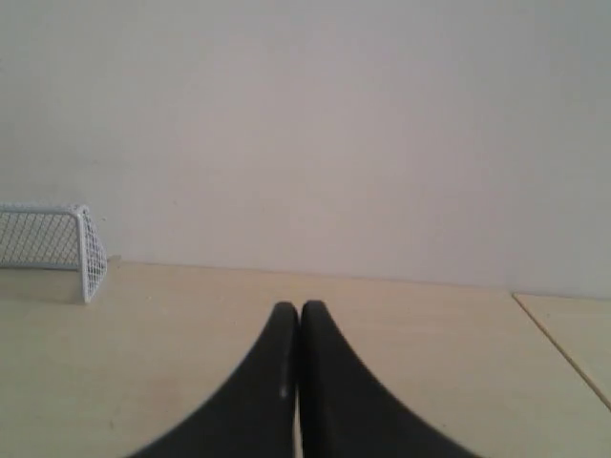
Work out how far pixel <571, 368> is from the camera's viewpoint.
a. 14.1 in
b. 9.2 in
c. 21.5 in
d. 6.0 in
c

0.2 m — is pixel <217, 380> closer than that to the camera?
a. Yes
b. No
b

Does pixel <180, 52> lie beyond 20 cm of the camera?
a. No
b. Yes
b

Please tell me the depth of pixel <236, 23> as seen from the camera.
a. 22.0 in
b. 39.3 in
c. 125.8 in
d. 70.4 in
a

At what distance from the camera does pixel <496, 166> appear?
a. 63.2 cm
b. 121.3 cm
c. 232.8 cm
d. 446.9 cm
a

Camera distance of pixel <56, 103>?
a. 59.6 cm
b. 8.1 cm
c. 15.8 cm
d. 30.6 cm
a

